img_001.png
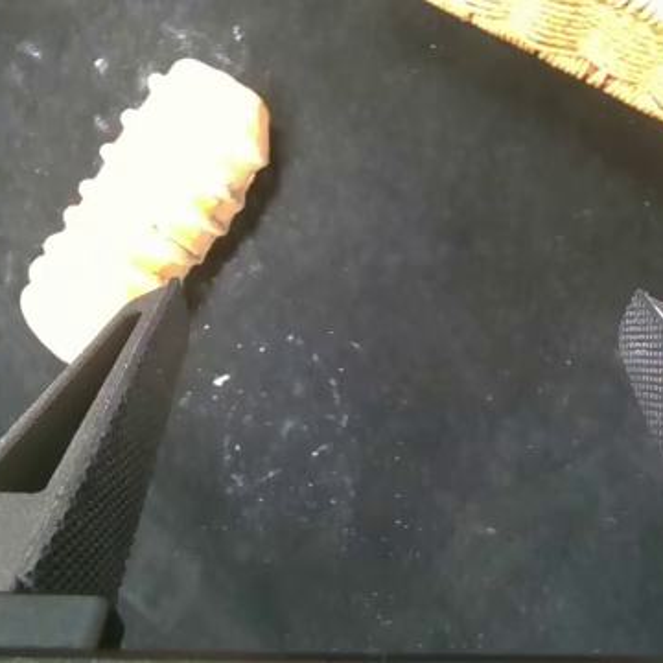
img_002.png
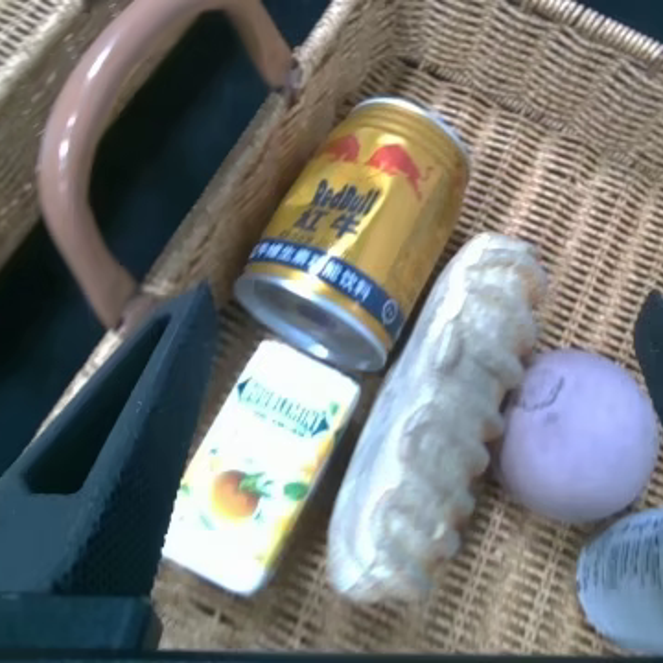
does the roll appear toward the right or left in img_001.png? left
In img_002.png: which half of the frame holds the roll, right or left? right
